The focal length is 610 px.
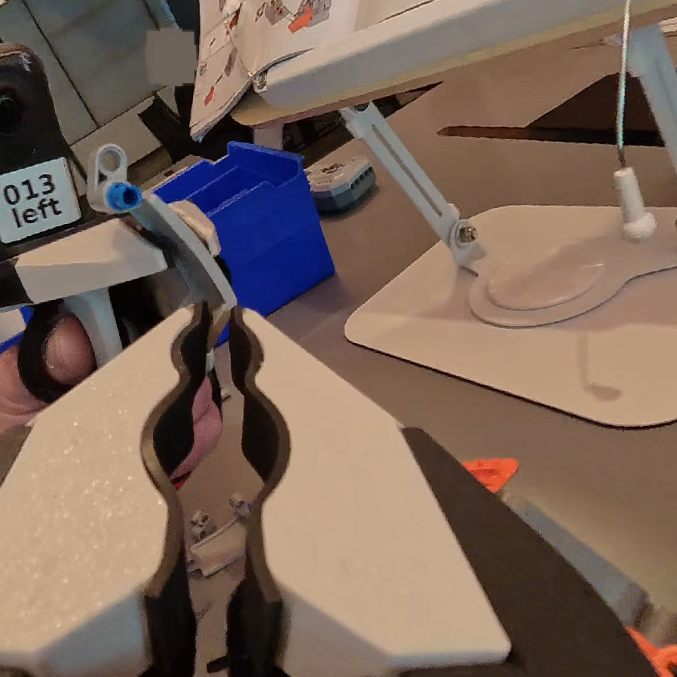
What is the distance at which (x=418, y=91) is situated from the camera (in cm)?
309.4

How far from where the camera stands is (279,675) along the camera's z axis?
0.785 feet

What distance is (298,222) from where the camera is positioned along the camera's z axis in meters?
0.489

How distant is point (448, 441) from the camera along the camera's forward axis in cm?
32.2

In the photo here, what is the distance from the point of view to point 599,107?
1.919 feet

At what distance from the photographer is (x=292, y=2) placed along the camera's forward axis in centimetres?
32.2

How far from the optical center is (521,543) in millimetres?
81

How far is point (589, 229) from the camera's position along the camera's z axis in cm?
42.4
